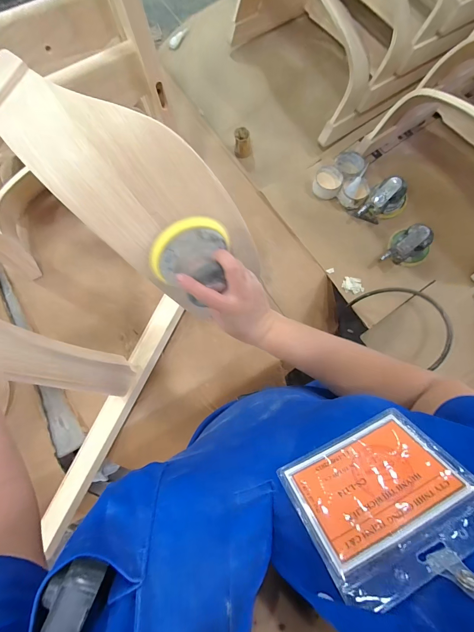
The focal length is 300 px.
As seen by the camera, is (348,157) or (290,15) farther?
(290,15)

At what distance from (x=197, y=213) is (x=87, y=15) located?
1.758ft

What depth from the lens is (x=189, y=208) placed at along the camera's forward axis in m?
0.38

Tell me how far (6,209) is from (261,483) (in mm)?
907

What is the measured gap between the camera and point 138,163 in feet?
1.07

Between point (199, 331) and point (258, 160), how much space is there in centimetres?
58.5

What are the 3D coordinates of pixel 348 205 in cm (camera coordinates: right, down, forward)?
(32.9, -32.5, 87.5)

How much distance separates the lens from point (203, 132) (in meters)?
0.88

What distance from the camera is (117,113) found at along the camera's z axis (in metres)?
0.30

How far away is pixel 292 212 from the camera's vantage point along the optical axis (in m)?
0.86

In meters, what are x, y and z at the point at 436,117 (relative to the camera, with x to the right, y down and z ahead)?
(0.630, -0.628, 0.936)

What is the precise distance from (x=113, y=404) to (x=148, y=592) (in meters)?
0.60

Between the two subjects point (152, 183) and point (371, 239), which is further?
point (371, 239)

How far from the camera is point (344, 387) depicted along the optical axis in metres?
0.38

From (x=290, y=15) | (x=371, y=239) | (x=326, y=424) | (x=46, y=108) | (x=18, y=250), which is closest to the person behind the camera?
(x=326, y=424)

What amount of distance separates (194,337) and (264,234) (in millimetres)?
332

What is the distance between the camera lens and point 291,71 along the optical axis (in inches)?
37.72

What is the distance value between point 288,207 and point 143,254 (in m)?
0.60

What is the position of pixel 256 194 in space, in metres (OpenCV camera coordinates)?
(0.057, -0.345, 0.844)

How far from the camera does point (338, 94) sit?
2.953 ft

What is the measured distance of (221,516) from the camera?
19.7 centimetres

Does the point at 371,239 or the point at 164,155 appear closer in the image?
the point at 164,155

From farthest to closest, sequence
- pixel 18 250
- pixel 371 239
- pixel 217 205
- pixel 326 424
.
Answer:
pixel 371 239, pixel 18 250, pixel 217 205, pixel 326 424
